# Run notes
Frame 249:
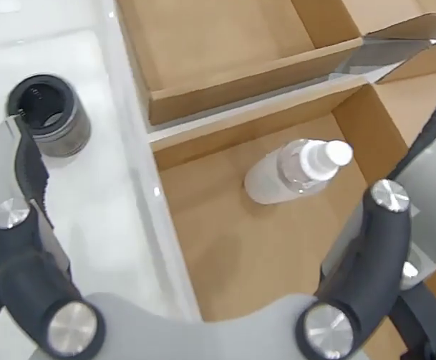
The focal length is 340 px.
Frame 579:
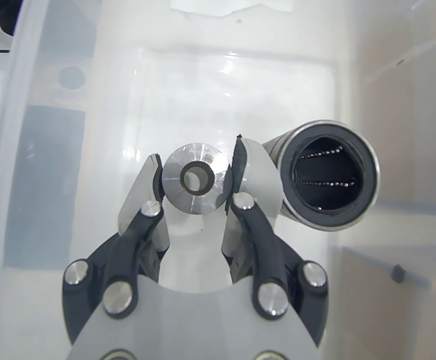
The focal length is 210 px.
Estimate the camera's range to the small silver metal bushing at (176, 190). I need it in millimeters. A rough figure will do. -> around 107 mm
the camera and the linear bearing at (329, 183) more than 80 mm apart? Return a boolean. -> true
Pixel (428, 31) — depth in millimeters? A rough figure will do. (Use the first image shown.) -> around 335 mm
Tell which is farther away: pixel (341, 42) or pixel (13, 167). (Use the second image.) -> pixel (341, 42)
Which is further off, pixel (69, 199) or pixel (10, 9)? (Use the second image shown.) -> pixel (10, 9)
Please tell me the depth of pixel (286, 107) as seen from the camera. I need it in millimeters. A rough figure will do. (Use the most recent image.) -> around 166 mm
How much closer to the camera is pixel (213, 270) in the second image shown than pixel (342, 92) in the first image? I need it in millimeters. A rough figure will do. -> 129 mm
